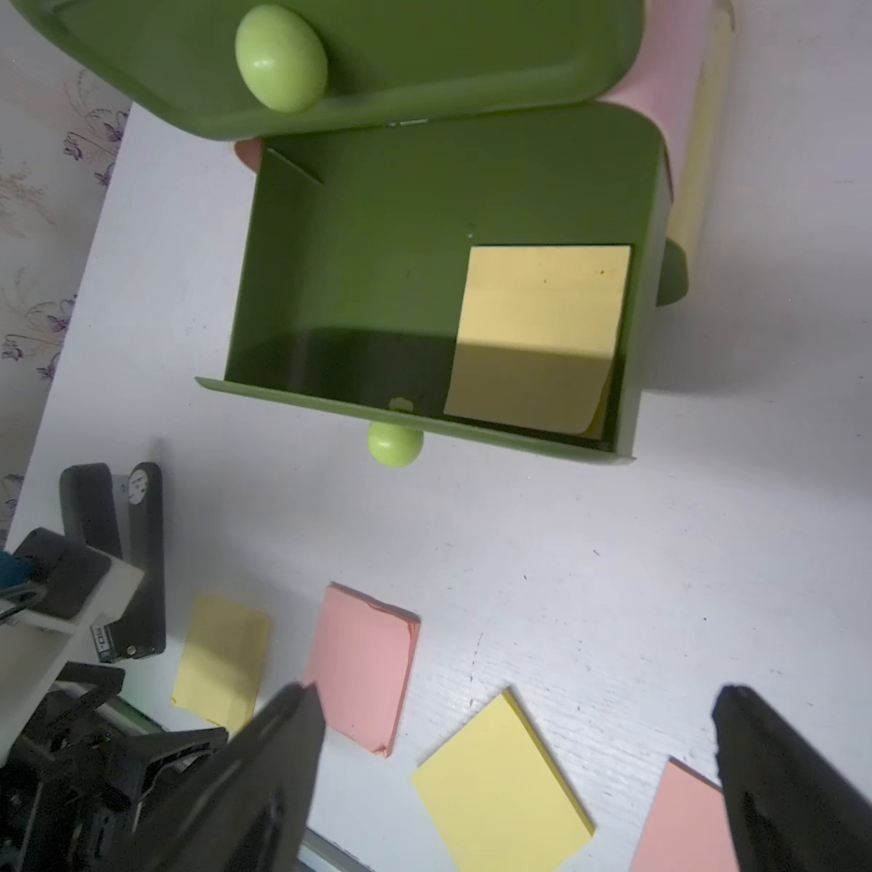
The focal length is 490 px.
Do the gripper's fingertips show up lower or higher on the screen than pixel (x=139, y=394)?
lower
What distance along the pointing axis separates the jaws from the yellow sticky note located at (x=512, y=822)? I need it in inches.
3.3 inches
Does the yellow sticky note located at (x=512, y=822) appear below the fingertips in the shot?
yes
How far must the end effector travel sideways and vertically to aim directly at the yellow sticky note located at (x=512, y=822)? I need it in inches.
right by 0.1 inches and down by 8.0 inches
